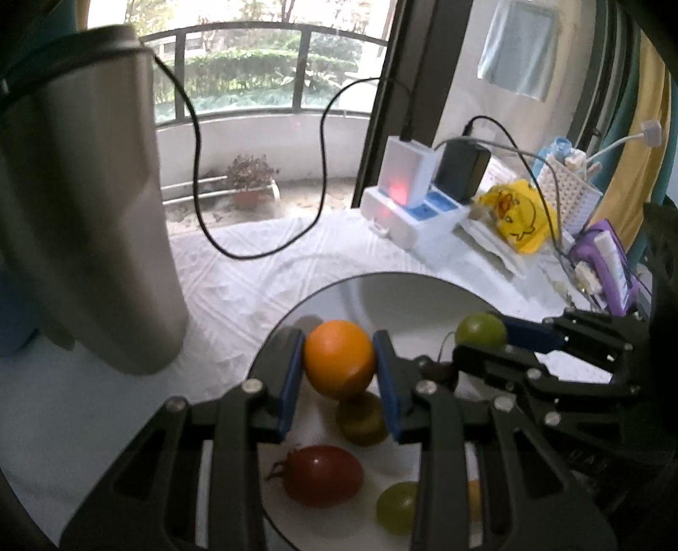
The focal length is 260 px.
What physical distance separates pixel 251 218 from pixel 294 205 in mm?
274

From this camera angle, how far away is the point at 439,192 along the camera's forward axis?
26.7cm

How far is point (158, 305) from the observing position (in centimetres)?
10.0

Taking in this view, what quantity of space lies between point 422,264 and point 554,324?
0.12 meters

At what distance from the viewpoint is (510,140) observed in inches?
7.46

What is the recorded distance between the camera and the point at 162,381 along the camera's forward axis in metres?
0.11

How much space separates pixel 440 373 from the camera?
0.12 meters

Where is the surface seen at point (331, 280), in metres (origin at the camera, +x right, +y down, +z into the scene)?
(-0.003, 0.005, 0.189)

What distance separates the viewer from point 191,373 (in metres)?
0.12

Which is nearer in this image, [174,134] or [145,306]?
[145,306]

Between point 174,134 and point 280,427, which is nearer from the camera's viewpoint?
point 280,427

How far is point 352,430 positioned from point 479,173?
0.27 meters

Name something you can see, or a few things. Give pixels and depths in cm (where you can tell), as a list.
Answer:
- yellowish fruit (360, 418): 9.9 cm
- white basket (568, 191)
- steel tumbler (81, 204)
- green grape (396, 507)
- white plate (407, 293): 15.9 cm
- red tomato (322, 475): 7.5 cm

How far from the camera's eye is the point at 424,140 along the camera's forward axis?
291 mm

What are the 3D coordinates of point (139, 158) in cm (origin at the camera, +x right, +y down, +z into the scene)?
(-6.7, -3.9, 6.3)

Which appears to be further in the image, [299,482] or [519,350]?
[519,350]

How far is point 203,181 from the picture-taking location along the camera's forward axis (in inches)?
53.88

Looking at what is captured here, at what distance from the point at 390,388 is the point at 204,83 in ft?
5.68
